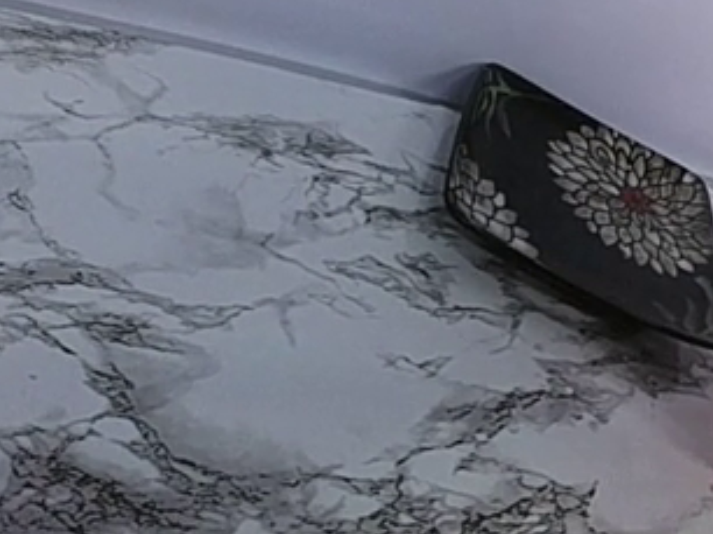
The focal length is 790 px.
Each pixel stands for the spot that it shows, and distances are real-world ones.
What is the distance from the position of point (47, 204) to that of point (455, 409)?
20.4 cm

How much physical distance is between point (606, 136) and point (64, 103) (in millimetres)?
367

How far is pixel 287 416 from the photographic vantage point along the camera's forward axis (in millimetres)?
312

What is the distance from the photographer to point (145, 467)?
0.273m

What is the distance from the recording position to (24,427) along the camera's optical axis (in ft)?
0.867

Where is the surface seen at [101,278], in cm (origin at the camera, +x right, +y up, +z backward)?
(-10.8, -0.5, -32.2)

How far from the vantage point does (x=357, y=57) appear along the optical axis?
519mm

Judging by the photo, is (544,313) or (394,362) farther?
(544,313)

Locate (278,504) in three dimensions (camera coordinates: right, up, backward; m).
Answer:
(-0.031, -0.087, -0.283)

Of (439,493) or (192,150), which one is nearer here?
(439,493)

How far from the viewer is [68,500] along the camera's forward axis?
25.3 centimetres

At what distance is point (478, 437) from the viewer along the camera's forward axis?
0.338 m

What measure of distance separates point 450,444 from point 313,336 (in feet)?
0.247

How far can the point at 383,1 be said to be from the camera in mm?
490

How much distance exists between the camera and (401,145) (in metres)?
0.469

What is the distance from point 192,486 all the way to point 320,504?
0.049 m

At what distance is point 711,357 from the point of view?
0.442m

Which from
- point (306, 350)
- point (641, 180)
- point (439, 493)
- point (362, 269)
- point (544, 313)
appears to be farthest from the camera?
point (641, 180)

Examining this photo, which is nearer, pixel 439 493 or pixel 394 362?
pixel 439 493

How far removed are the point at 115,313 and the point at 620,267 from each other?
0.294m

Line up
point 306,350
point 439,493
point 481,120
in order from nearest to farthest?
point 439,493, point 306,350, point 481,120

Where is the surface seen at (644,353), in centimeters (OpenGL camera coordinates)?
(16.2, -5.0, -42.2)

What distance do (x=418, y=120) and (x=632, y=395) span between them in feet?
0.719
